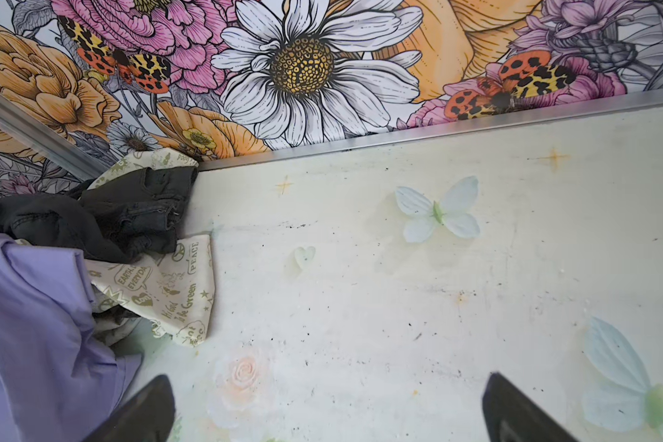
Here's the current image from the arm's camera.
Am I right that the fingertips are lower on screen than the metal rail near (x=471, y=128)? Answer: Yes.
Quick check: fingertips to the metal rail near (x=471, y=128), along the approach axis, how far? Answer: 38.0 centimetres.
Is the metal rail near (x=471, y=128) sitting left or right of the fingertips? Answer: Right.
